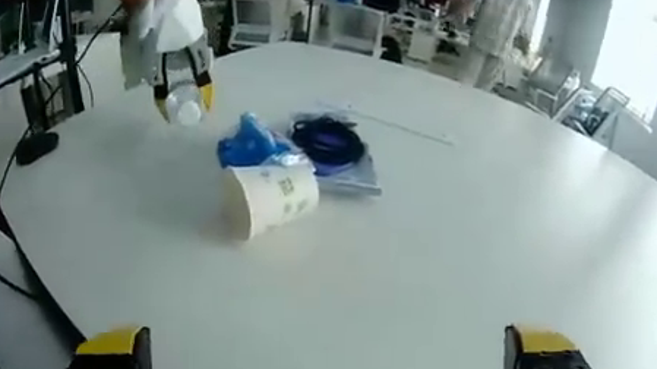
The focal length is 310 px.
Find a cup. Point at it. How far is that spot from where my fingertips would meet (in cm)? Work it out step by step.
Where the fingertips would meet: at (350, 325), depth ≈ 12.8 cm
Cup: at (264, 196), depth ≈ 28.5 cm
Ahead = object depth - fingertip depth = 28.5 - 12.8 = 15.7 cm
Right of the fingertips ≈ -6.8 cm
Down from the fingertips ≈ -5.7 cm
Straight-line distance = √(ahead² + right² + down²) = √(15.7² + (-6.8)² + (-5.7)²) = 18.0 cm
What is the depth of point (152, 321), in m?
0.21
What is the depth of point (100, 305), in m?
0.21
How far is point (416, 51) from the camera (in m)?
4.48
